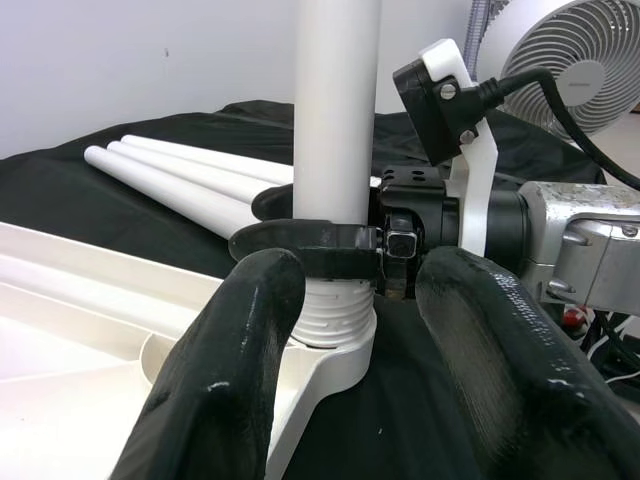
Prompt: Tell me the distance from the camera to point [46, 338]. (Unit: cm)
Response: 23.8 centimeters

Prompt: Say the depth of point [368, 46]. (Unit: cm)
Response: 16.1 centimeters

Prompt: What is the distance between the camera and point [301, 157]? (Unit: cm)
Response: 17.9 centimeters

Prompt: Compute the depth of point [13, 330] in camera coordinates. (Unit: cm)
Response: 24.3 centimeters

Prompt: Work out how far point [403, 403] is from the camera's viewpoint. (Unit: cm)
Response: 21.2 centimeters

